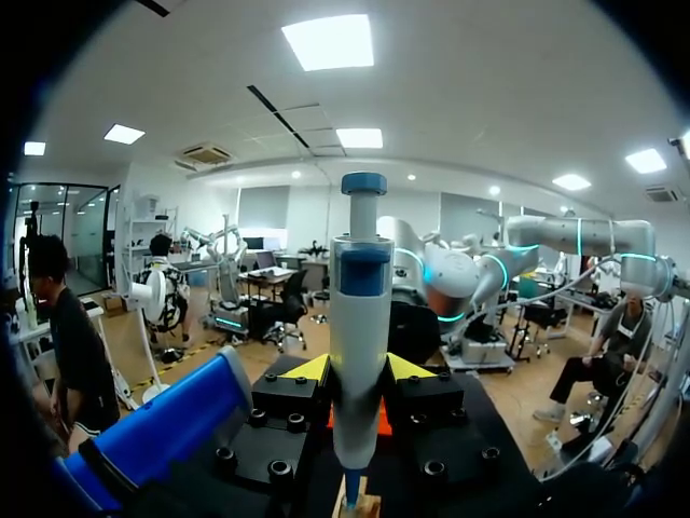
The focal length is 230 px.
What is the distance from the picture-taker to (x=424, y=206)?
16.301 feet

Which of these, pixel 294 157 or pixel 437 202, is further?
pixel 437 202

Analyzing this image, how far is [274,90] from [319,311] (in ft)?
10.293

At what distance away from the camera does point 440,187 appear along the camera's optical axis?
4532 millimetres

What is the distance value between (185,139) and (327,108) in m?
2.205

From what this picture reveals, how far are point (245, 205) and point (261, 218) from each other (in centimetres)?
66.7

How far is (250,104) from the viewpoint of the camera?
1776 mm

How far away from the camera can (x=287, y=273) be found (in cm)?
252.8

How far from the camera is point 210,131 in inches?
86.54

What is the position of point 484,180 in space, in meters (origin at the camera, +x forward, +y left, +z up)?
(3.497, -2.371, 1.642)

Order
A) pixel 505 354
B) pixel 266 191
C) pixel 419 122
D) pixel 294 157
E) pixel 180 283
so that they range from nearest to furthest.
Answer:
pixel 180 283, pixel 505 354, pixel 419 122, pixel 294 157, pixel 266 191

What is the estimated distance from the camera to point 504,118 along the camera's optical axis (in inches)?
63.25

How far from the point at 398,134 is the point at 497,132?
1.290 meters

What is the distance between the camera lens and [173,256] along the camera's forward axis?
309.4cm

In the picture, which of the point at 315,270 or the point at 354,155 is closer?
the point at 354,155

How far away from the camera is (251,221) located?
5505mm

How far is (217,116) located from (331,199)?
3.497m

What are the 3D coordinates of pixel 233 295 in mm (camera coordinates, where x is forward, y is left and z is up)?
(2627, 1562, -320)

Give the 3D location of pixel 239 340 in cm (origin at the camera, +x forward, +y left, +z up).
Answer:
(222.6, 128.1, -77.9)

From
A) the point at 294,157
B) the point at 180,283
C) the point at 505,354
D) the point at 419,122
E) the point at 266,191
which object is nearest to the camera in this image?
the point at 180,283

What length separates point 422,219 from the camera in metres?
4.991

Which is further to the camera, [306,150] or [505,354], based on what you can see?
[306,150]

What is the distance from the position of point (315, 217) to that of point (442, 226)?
2996mm
